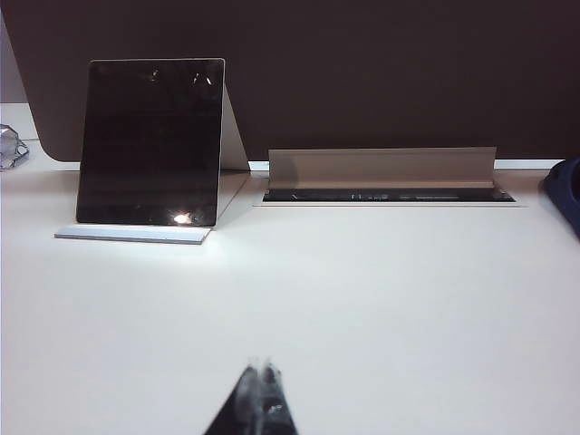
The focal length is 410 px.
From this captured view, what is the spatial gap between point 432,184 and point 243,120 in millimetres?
327

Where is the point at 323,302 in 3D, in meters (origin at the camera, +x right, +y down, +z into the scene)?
(0.028, 0.083, 0.395)

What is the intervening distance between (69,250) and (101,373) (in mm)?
229

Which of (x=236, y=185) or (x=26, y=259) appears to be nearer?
(x=26, y=259)

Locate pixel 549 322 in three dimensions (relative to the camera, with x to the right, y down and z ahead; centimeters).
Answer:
(22.4, 9.3, 36.4)

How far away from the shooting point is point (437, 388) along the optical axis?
0.301 meters

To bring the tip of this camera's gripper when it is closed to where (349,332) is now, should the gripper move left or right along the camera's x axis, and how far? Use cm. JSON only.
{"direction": "right", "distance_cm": 5.6}

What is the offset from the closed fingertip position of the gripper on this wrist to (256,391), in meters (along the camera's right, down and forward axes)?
(-0.020, 0.091, 0.206)

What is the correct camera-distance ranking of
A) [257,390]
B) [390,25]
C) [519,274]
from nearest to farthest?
[257,390] < [519,274] < [390,25]

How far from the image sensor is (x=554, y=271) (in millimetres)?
436

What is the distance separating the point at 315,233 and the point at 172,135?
235 millimetres

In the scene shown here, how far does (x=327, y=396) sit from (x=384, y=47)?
0.502 metres

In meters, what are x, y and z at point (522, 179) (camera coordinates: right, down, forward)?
(0.375, -0.060, 0.684)

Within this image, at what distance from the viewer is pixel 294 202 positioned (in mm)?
619

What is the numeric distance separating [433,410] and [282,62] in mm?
521

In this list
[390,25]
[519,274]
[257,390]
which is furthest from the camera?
[390,25]

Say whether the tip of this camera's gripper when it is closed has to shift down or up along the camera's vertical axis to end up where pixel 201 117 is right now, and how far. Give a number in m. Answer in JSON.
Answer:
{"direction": "up", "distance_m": 0.170}

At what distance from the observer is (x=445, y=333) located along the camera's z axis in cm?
35.4

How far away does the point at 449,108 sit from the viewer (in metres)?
0.642

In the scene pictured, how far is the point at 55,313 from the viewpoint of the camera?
39.0cm

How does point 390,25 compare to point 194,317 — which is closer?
point 194,317

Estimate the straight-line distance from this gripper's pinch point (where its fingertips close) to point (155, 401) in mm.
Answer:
239

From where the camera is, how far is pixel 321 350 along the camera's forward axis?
33.8cm

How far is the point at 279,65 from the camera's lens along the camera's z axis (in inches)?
25.01

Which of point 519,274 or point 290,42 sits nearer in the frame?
point 519,274

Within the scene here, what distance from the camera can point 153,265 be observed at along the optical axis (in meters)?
0.461

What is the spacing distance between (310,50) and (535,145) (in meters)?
0.385
